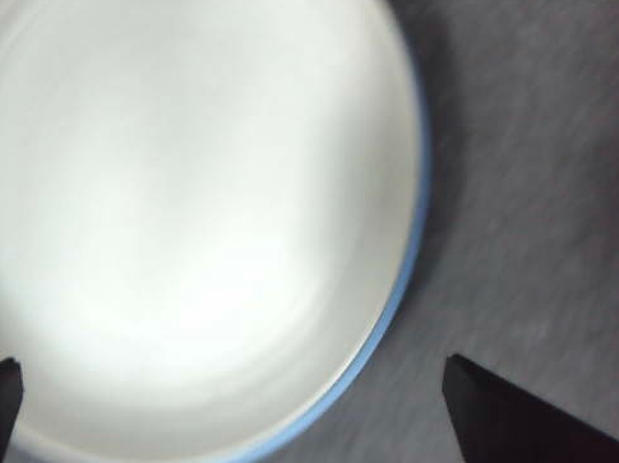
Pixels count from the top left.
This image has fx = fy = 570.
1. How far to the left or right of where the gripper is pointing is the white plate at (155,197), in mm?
left: 32 millimeters
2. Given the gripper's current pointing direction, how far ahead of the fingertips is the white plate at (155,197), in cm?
11.5 centimeters
